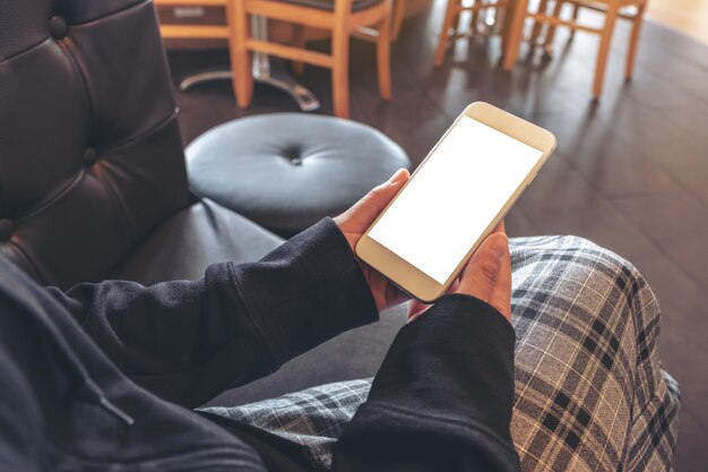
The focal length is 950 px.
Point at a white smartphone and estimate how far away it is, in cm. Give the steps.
Pixel: (454, 199)
Edge pixels: (388, 276), (524, 120)
Span in pixels = sqrt((524 - 388)^2 + (276 - 120)^2) = 207 px
Physical span: about 14.0 cm
Depth = focal length * physical span / span in pixels = 950 * 14.0 / 207 = 64.3 cm
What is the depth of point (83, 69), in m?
0.70
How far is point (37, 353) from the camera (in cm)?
44.9
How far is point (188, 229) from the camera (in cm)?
79.3
